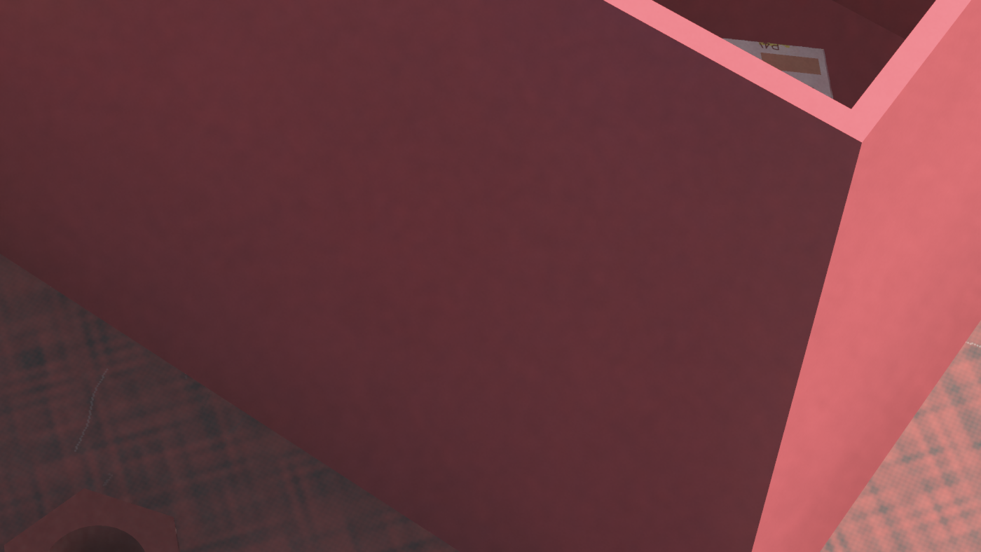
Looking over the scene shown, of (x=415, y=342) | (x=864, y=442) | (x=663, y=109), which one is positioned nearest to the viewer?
(x=663, y=109)

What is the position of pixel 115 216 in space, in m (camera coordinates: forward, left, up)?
(0.532, 0.086, 0.014)

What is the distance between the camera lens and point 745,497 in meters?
0.45

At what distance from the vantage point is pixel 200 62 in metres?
0.45

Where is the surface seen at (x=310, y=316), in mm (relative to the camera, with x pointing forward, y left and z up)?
(507, 39, -9)

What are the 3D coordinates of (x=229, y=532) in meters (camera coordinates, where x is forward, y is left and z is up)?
(0.552, 0.062, -0.061)

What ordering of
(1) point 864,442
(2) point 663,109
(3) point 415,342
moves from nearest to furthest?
(2) point 663,109, (3) point 415,342, (1) point 864,442

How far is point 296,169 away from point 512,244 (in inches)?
2.15

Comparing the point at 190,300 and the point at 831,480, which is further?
the point at 190,300

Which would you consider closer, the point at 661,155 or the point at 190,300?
the point at 661,155

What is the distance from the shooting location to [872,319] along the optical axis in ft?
1.45

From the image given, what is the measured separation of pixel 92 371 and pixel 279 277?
9.3 centimetres

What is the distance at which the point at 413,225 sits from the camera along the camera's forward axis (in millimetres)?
449

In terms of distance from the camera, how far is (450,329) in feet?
1.55

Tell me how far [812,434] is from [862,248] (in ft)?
0.22

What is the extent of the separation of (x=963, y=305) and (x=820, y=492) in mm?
71

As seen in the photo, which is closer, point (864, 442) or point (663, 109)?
point (663, 109)

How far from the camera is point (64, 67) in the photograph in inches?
19.39

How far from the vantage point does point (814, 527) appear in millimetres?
523

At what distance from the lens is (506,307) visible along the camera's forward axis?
1.476ft

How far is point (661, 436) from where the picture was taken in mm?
450

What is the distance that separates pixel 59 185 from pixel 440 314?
0.384 ft

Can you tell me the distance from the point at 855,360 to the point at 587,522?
0.08m
